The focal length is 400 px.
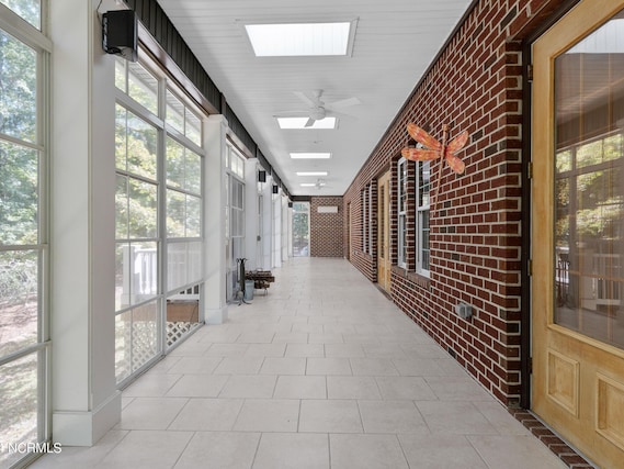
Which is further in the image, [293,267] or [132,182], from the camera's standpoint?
[293,267]

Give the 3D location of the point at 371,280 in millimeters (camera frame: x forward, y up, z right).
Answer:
(8902, -1022, 1315)

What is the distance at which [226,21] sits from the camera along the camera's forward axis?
3.20 m

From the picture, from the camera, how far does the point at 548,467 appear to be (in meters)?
1.90

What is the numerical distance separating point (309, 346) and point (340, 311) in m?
1.81

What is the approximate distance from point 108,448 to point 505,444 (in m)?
2.06

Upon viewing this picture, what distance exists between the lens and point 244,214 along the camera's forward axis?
306 inches

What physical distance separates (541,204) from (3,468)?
3.00 meters

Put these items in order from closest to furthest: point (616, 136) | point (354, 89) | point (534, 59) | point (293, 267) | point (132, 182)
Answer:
point (616, 136) → point (534, 59) → point (132, 182) → point (354, 89) → point (293, 267)

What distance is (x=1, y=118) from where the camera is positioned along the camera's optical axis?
178 cm

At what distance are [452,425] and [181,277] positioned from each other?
9.28ft

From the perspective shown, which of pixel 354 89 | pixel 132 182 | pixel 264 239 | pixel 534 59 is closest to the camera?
pixel 534 59

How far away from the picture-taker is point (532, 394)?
2.43m

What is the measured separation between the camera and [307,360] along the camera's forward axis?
3.45m

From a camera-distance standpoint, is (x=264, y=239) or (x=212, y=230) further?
(x=264, y=239)

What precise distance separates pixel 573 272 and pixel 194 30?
3.26 metres

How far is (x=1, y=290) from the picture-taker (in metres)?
1.78

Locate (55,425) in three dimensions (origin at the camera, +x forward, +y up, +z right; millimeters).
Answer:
(2099, -990, -1331)

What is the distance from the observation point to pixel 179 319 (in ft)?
13.4

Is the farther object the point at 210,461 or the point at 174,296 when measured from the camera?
the point at 174,296

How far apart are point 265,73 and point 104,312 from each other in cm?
298

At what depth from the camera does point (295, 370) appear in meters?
3.20

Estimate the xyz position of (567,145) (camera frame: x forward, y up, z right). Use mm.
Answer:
(2120, 471, 1356)
